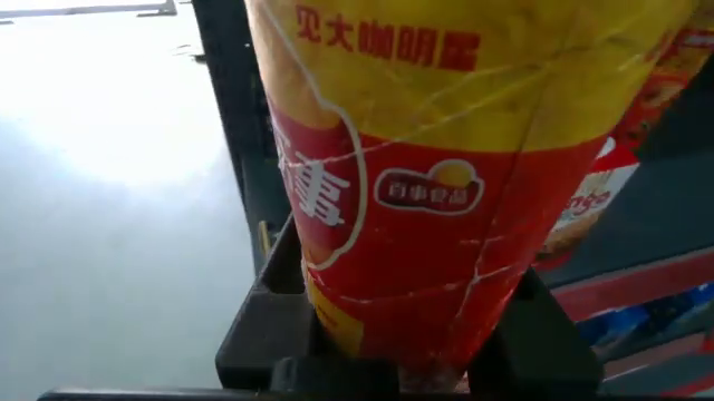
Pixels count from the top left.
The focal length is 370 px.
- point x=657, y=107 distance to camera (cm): 46.1
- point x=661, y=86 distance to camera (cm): 45.2
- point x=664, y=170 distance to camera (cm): 55.3
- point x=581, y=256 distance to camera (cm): 41.7
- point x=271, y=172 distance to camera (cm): 47.9
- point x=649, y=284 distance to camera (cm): 43.1
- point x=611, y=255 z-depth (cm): 42.4
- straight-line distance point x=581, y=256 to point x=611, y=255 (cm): 4.0
